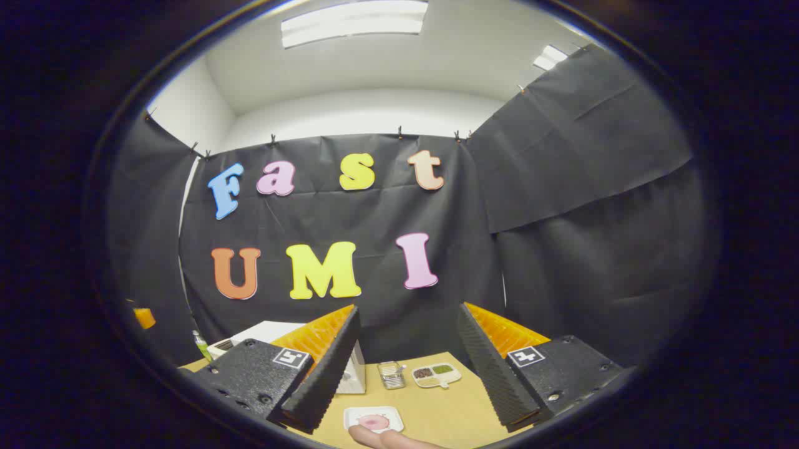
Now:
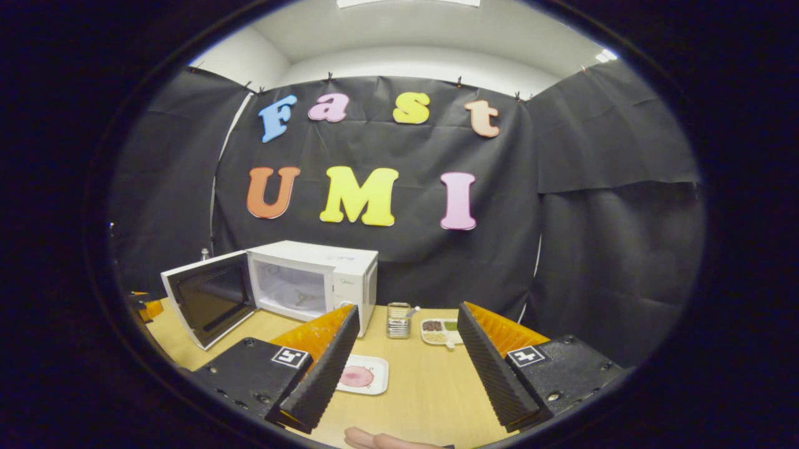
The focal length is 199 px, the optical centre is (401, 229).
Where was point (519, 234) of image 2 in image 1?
[480, 276]
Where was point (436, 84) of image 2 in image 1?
[378, 139]
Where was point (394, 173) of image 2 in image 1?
[351, 245]
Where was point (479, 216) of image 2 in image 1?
[439, 270]
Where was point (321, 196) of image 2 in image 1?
[286, 275]
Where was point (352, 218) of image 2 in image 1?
[321, 294]
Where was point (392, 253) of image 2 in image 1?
[366, 319]
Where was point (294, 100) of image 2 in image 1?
[241, 169]
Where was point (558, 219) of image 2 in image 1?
[515, 255]
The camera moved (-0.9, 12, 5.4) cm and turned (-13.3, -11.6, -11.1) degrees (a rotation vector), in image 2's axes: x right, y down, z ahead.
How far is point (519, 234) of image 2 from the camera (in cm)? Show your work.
Match in image 1: (480, 276)
Lens distortion: too large to triangulate
Depth ≈ 79.2 cm
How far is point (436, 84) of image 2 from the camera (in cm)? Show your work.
Match in image 1: (378, 139)
Lens distortion: too large to triangulate
Depth ≈ 81.1 cm
